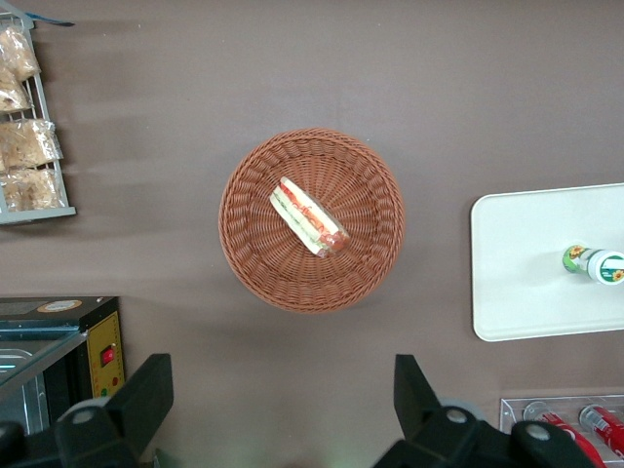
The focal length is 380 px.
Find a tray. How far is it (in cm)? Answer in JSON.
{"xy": [522, 283], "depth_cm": 64.1}
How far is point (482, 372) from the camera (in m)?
0.669
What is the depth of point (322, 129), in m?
0.561
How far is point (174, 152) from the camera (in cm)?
60.1
